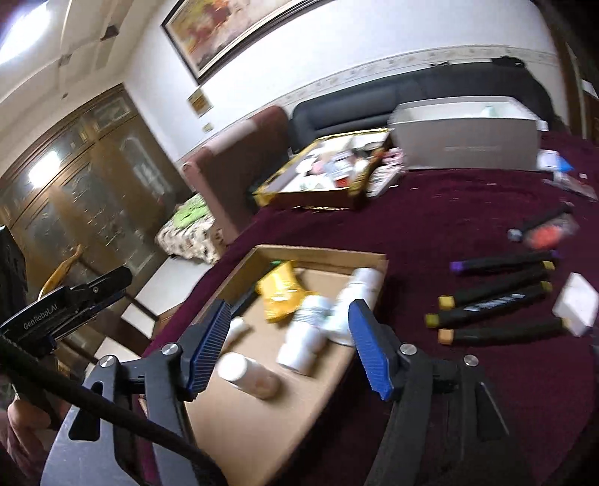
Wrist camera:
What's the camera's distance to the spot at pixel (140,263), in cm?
255.6 cm.
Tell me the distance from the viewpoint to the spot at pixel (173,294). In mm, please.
1996 mm.
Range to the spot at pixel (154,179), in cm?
266.7 cm.
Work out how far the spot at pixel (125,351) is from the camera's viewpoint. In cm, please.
161.5 cm.
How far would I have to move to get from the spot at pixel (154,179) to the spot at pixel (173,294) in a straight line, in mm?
1690 mm.
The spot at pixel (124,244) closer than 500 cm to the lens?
Yes.
